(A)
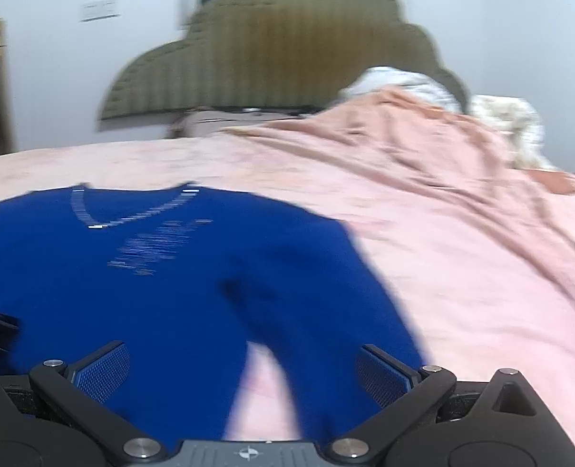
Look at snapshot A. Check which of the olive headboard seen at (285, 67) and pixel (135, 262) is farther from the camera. the olive headboard seen at (285, 67)
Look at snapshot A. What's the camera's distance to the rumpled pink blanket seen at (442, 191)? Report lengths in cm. ~48.5 cm
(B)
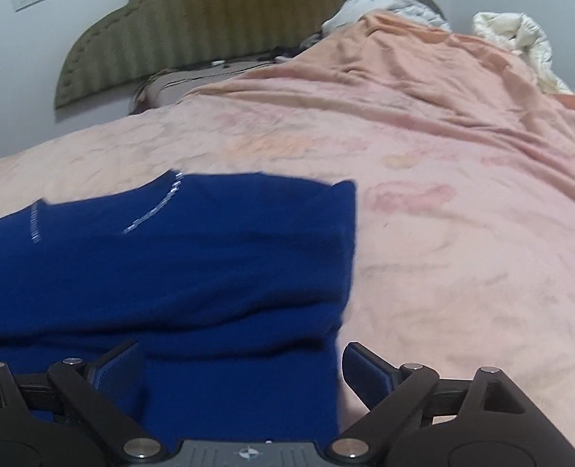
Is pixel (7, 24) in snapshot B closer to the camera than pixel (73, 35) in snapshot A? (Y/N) Y
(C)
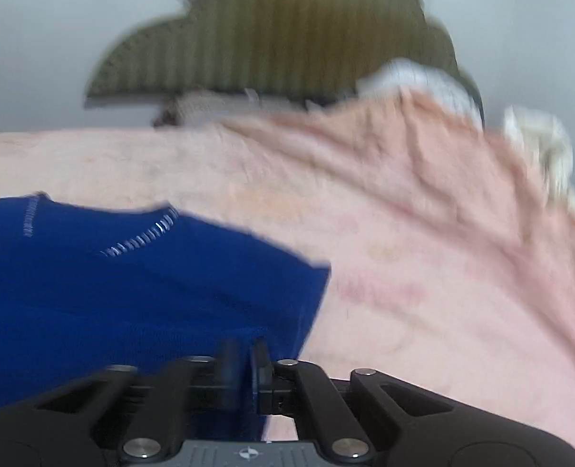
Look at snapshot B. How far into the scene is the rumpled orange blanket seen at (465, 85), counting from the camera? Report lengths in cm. ~51.6 cm
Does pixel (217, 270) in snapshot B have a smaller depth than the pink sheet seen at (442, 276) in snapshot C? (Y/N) Y
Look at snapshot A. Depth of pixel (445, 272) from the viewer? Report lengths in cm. ~32.4 cm
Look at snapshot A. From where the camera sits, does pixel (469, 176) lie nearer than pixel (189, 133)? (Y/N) Y
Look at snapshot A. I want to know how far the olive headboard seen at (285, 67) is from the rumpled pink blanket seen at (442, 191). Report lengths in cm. ~132.4 cm
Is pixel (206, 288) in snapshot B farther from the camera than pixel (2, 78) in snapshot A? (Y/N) N
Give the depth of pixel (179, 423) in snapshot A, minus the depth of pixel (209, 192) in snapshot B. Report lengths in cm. -15.3 cm
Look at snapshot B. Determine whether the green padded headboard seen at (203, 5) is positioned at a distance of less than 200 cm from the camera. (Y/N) Y
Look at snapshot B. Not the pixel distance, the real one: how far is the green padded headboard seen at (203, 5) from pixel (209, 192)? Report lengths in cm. ~131.2 cm
